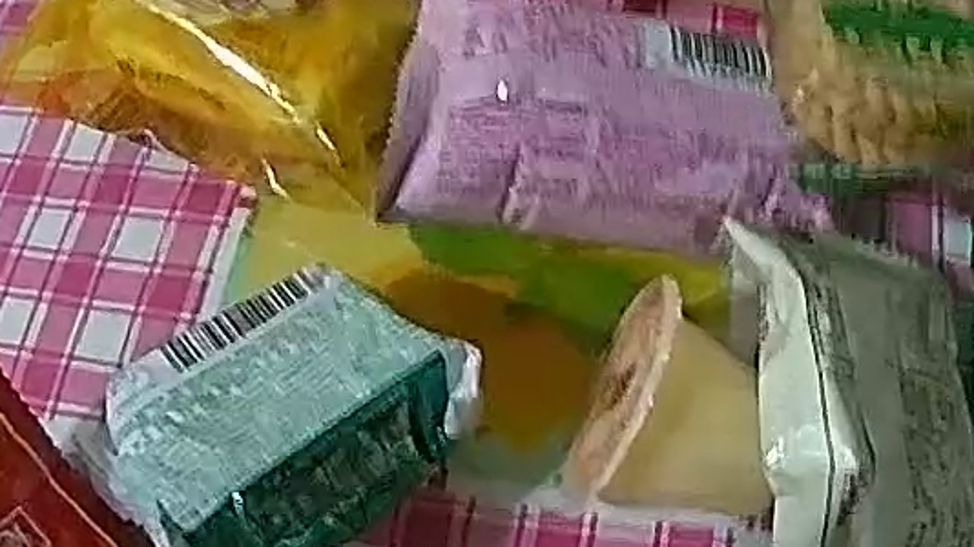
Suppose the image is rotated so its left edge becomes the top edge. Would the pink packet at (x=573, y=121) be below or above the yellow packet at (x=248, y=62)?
Below.
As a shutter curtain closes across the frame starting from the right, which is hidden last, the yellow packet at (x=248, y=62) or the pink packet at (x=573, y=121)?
The yellow packet.
